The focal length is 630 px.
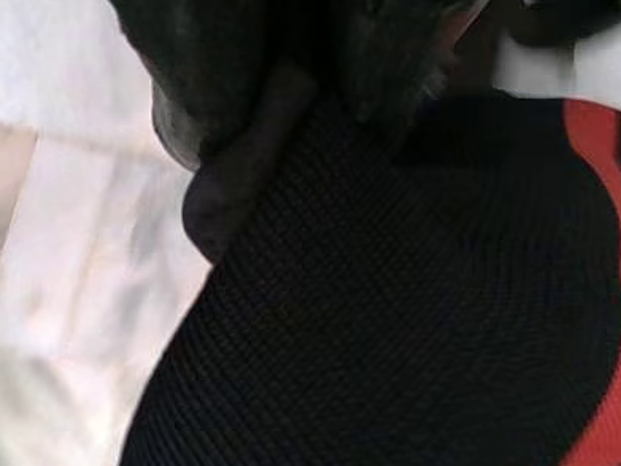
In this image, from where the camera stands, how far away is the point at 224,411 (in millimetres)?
67

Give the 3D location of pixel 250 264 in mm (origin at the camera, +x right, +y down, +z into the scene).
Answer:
(-6, 3, 67)

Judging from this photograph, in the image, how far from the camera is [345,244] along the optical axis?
0.226ft

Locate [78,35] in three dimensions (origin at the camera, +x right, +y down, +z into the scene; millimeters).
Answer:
(-282, -240, 742)

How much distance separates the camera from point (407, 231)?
0.072 meters

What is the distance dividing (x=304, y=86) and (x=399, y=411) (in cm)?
3.7

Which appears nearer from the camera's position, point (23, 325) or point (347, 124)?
point (347, 124)

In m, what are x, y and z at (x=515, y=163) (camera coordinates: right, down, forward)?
(0.028, -0.010, 0.089)

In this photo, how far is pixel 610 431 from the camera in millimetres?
88

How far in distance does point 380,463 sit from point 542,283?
0.100 ft

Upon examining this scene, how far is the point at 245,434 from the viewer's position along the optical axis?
0.066m

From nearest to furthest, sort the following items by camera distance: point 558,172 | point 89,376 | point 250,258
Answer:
point 250,258 → point 558,172 → point 89,376

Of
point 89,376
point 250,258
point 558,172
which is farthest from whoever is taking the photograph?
point 89,376

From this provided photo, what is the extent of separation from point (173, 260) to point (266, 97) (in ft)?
2.369

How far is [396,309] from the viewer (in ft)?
0.230

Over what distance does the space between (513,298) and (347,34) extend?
0.037 metres

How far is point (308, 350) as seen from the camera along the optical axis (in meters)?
0.068

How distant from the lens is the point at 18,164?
77.8cm

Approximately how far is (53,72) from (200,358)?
0.779 meters

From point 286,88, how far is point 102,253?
760 millimetres

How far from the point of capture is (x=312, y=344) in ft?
0.223

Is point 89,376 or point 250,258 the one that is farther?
point 89,376

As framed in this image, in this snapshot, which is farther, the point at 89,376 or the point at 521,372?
the point at 89,376
